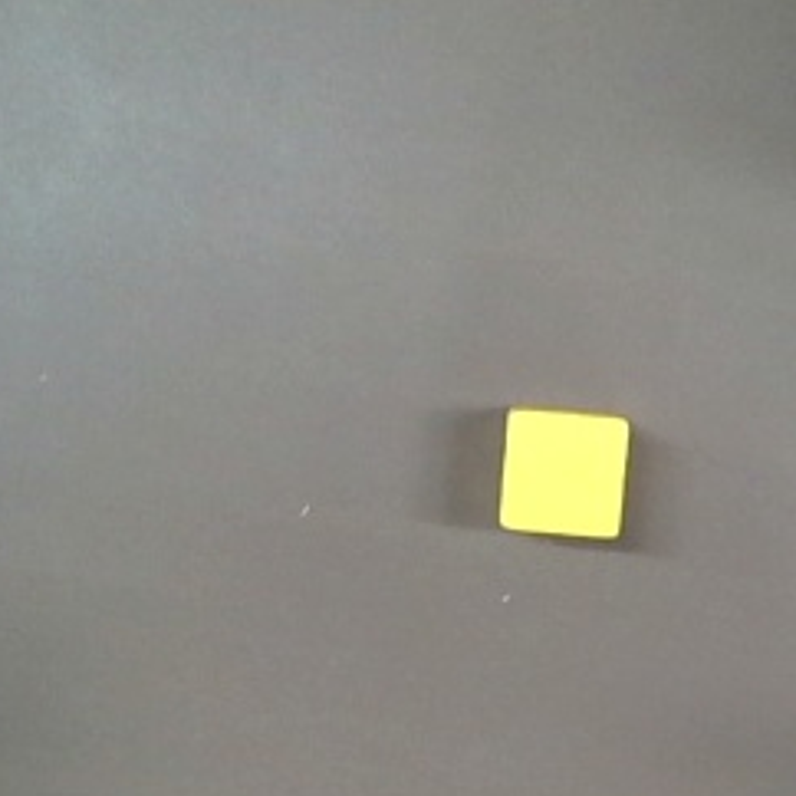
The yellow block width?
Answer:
about 5 cm
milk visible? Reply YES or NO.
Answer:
NO
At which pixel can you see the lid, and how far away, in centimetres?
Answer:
No lid in view, so I can't say.
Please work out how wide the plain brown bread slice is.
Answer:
There isn't a plain brown bread slice in this view.
